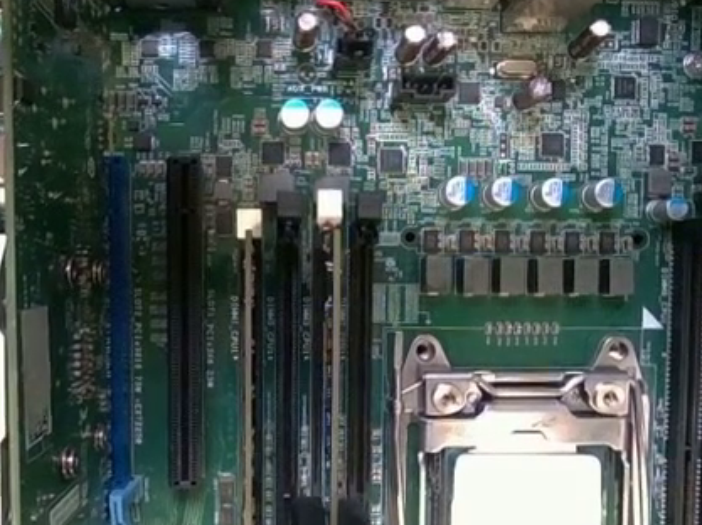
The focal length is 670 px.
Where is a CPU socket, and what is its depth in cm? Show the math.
Position in the image: (532, 455)
Opposite edges: (396, 474), (650, 477)
Size in the image = sqrt((650 - 396)**2 + (477 - 474)**2) = 254 px
Physical size ~ 7.3 cm
Depth = focal length * physical size / size in the image = 670 * 7.3 / 254 = 19.3 cm
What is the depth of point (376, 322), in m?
0.188
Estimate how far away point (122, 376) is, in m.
0.184
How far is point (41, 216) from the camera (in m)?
0.128
